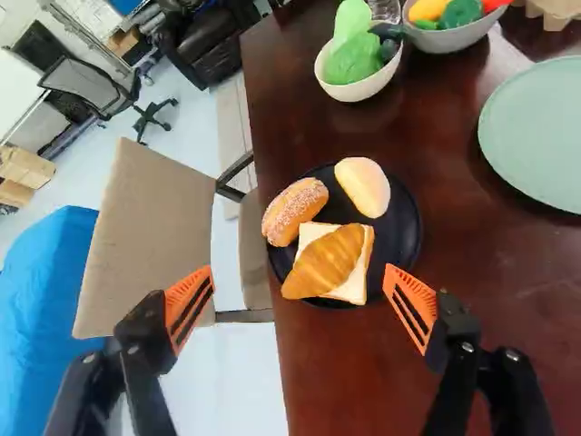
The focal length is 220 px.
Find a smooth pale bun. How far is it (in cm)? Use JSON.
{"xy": [362, 187], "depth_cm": 31.7}
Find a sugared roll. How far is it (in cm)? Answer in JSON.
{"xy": [296, 210], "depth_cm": 34.8}
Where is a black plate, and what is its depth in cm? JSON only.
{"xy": [404, 227], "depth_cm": 32.0}
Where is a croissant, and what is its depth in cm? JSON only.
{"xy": [324, 263], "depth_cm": 27.3}
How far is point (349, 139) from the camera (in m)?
0.42
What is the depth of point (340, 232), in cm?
29.2
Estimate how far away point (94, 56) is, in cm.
282.7
